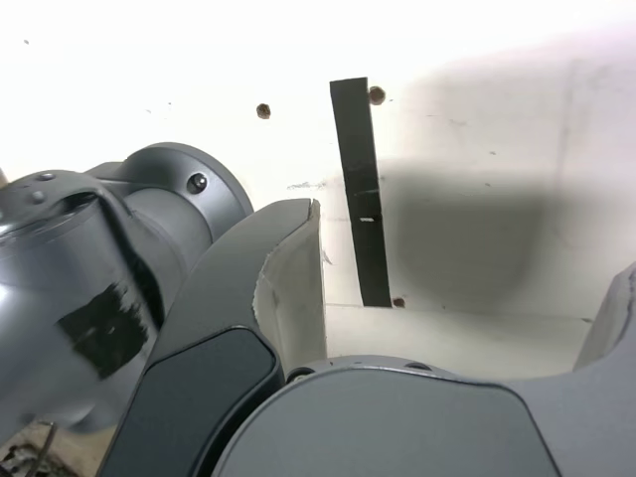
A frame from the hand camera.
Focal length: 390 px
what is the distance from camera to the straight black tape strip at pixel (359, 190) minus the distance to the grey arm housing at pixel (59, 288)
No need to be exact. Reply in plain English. by 73 millimeters
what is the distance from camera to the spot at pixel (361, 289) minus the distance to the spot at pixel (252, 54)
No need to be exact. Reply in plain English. by 61 millimeters
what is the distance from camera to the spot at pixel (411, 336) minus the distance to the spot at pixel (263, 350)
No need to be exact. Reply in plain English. by 206 millimeters
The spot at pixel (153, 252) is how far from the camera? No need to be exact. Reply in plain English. I'd estimate 200 millimeters.
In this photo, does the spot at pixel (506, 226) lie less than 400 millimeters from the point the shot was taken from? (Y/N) Y
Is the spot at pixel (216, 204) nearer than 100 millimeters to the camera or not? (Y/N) N
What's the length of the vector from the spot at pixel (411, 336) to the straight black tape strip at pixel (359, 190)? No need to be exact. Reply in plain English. Just about 117 millimeters.
